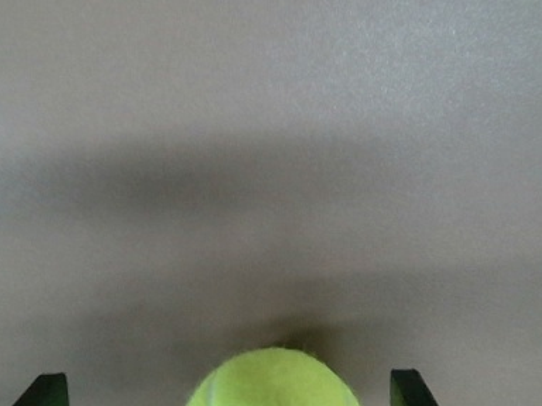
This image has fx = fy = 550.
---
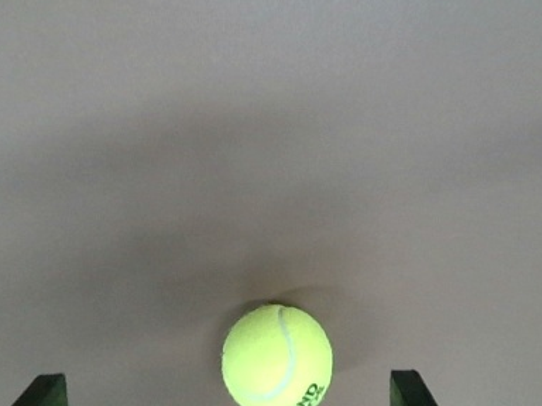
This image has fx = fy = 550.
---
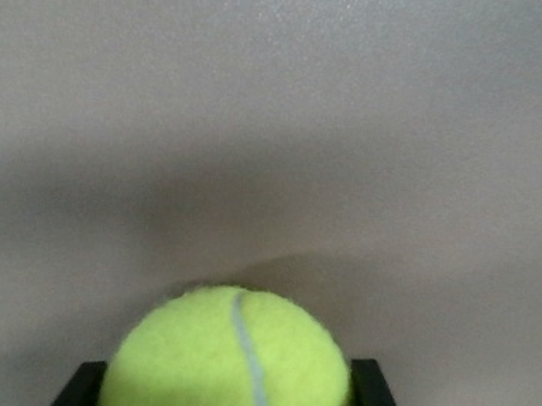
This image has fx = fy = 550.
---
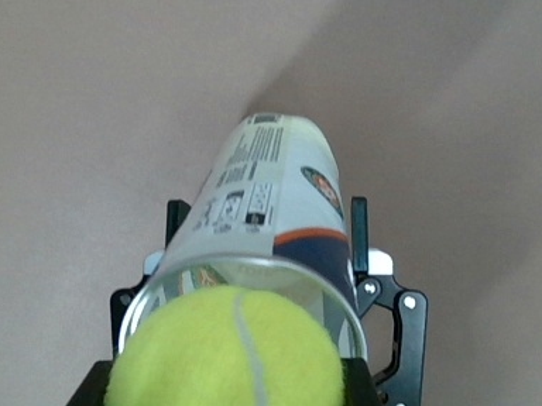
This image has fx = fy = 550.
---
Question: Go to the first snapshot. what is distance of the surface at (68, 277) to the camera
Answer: Approximately 22.0 cm

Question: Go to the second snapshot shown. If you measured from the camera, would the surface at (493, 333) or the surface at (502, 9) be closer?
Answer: The surface at (502, 9)

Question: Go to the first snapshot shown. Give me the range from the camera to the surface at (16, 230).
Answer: Approximately 21.9 cm

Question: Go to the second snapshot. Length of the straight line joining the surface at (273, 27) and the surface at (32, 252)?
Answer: Approximately 20.5 cm

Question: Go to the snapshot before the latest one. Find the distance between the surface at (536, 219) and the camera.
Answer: Approximately 16.3 cm

